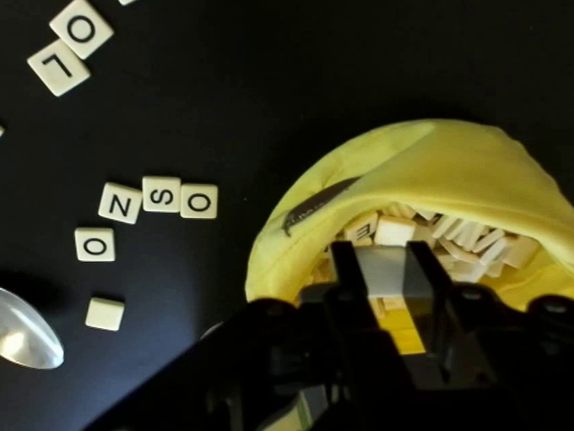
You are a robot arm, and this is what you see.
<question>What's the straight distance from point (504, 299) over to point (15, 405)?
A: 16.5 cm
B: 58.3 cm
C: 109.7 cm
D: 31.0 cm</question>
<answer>D: 31.0 cm</answer>
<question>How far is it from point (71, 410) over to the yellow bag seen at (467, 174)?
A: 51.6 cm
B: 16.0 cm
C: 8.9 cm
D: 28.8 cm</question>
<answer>D: 28.8 cm</answer>
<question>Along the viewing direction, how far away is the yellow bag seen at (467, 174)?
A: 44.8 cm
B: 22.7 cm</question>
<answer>B: 22.7 cm</answer>
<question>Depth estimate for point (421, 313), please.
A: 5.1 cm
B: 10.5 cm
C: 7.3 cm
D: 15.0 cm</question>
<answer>D: 15.0 cm</answer>
